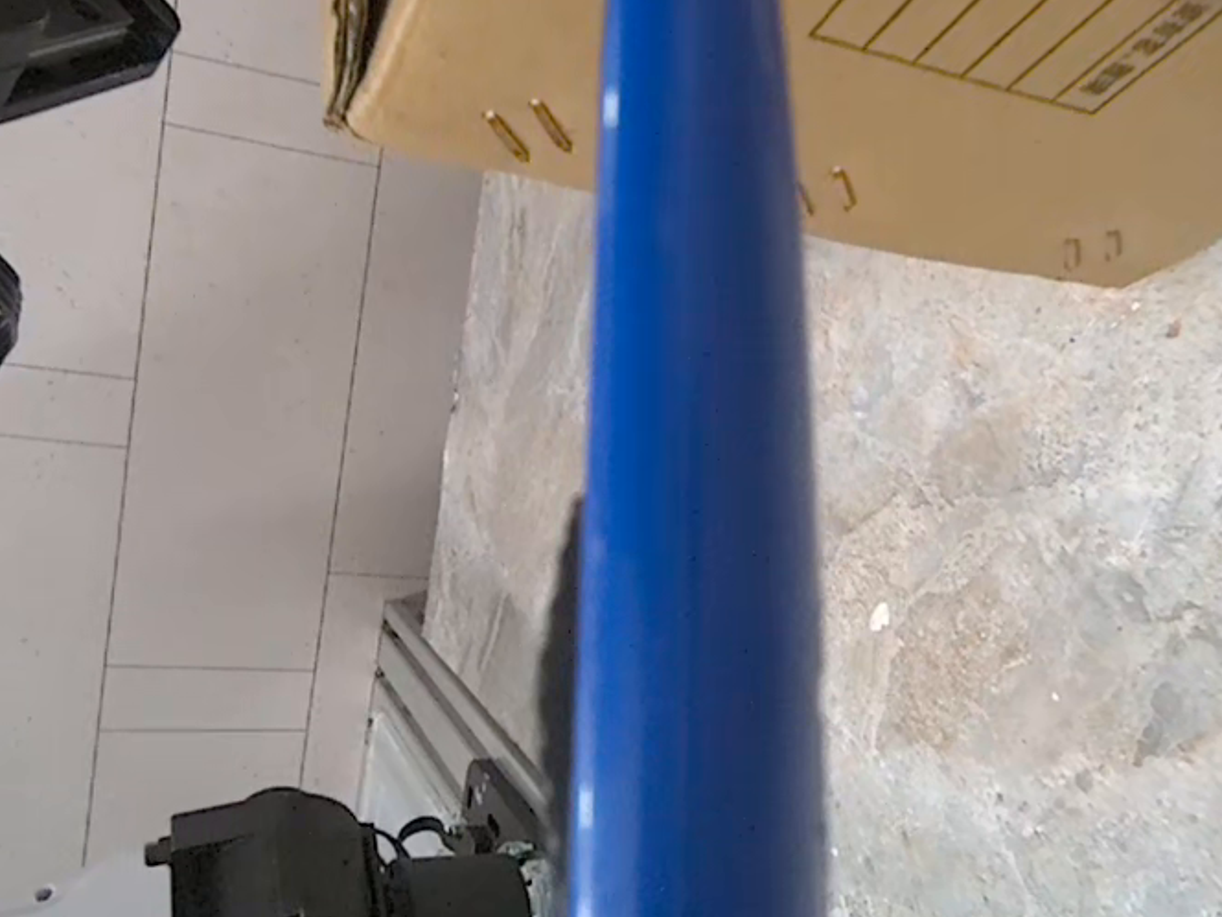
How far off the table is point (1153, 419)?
approximately 0.0 inches
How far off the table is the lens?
approximately 8.6 inches
